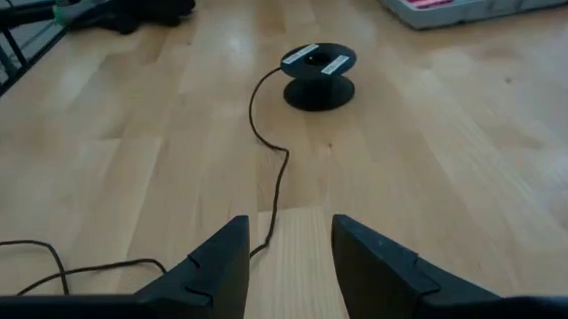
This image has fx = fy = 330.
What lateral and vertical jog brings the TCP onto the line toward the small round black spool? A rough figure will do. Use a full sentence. To face the small round black spool head-on, the hand should translate 4 cm to the right and 2 cm up.
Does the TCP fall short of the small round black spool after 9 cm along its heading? yes
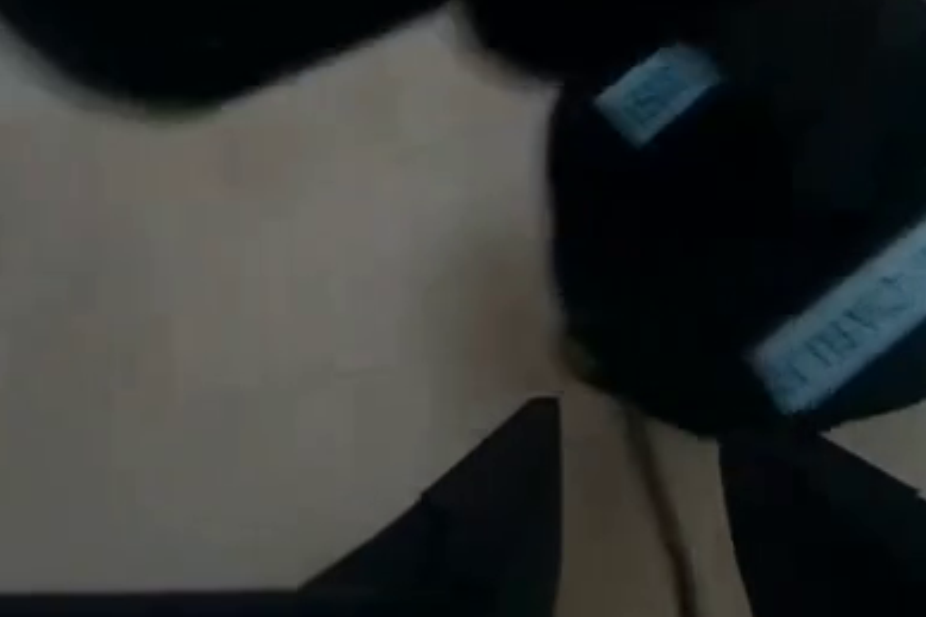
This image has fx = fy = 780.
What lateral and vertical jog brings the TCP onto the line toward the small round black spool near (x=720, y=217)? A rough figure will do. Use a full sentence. To face the small round black spool head-on, the hand should translate 1 cm to the right and 3 cm up.
